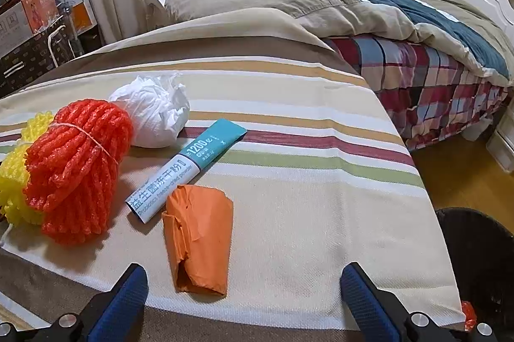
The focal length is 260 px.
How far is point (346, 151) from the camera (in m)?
0.164
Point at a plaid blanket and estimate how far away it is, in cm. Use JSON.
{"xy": [427, 91], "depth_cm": 53.0}
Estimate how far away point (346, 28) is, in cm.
34.6
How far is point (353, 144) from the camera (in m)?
0.168
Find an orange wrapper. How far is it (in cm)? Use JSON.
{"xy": [198, 215], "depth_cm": 11.9}
